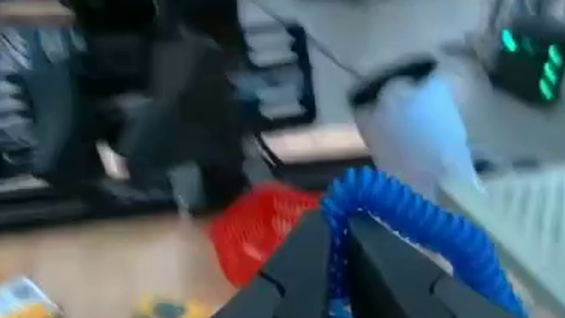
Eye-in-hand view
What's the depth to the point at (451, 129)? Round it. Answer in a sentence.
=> From the lens, the point at (451, 129) is about 49 centimetres away.
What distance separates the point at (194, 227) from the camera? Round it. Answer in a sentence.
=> From the viewpoint of this photo, the point at (194, 227) is 55 centimetres away.
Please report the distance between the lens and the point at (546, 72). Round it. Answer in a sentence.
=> The point at (546, 72) lies at roughly 311 centimetres from the camera.
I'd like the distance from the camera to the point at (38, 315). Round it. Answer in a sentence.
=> The estimated depth of the point at (38, 315) from the camera is 42 centimetres.
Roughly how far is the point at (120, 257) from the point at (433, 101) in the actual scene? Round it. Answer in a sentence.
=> The point at (120, 257) and the point at (433, 101) sit about 35 centimetres from each other.
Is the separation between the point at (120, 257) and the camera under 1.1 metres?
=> Yes.
